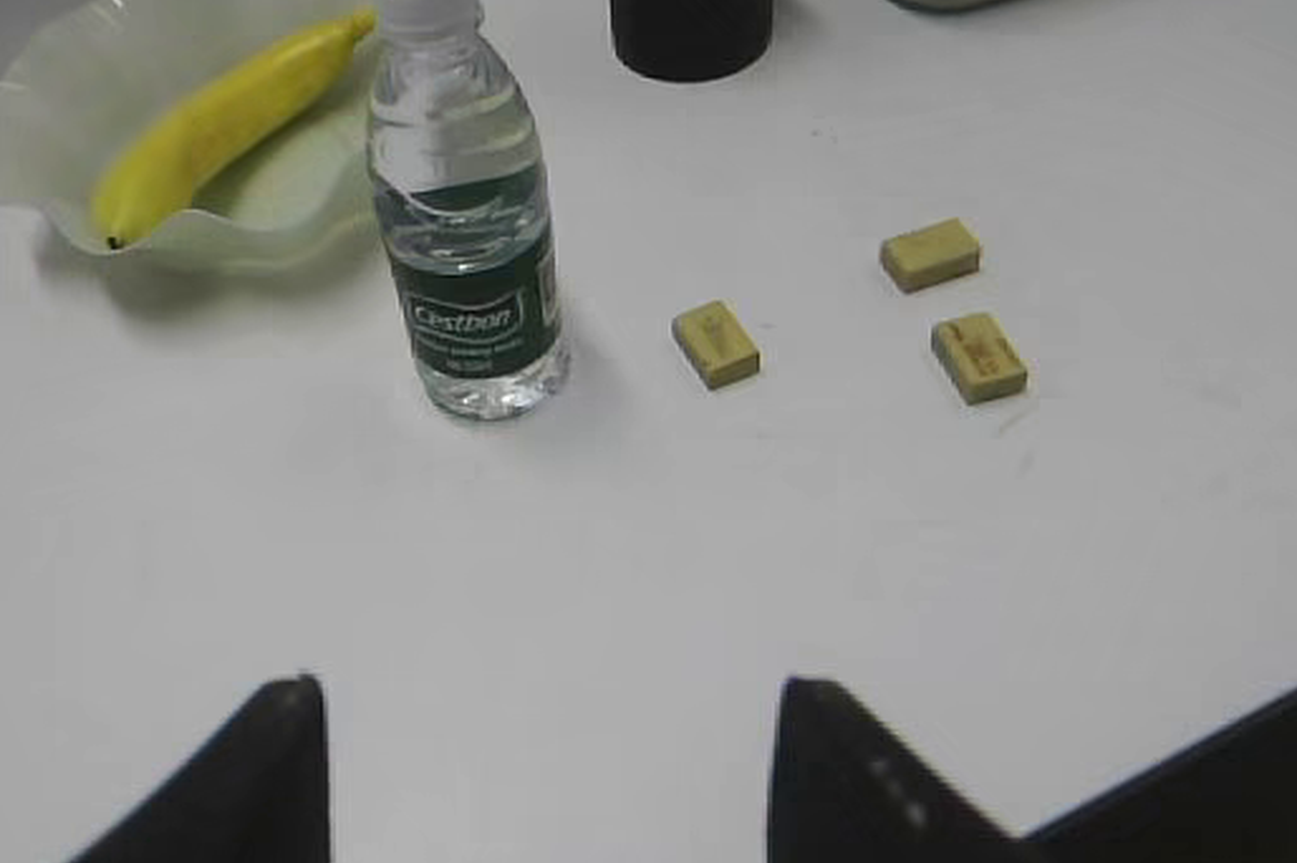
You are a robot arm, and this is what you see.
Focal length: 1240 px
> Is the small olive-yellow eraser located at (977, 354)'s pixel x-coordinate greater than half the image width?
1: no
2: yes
2
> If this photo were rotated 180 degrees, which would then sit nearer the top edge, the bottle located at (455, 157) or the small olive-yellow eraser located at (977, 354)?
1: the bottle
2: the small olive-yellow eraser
2
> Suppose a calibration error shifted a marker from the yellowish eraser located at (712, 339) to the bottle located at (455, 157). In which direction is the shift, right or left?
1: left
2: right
1
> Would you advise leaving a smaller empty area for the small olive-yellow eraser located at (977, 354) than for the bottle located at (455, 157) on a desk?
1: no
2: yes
2
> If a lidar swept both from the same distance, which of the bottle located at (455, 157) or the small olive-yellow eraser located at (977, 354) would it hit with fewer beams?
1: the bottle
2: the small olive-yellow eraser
2
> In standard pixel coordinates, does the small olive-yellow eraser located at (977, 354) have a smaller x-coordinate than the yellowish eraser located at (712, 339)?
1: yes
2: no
2
